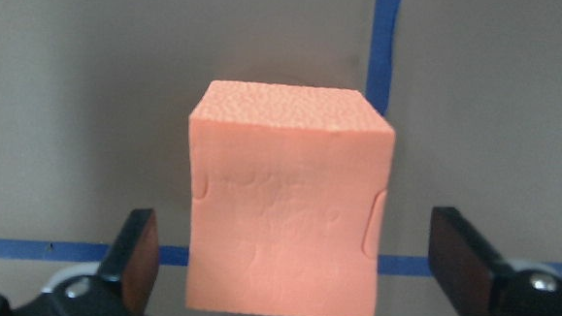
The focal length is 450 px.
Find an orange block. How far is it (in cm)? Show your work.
Position in the image: (291, 160)
Opposite edges: (192, 192), (382, 208)
Span in pixels = sqrt((382 - 192)**2 + (208 - 192)**2) = 191 px
Physical span ~ 5.6 cm
Depth = focal length * physical span / span in pixels = 450 * 5.6 / 191 = 13.2 cm
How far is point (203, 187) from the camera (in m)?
0.132
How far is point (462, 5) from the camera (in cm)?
17.5
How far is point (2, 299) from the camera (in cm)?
9.7
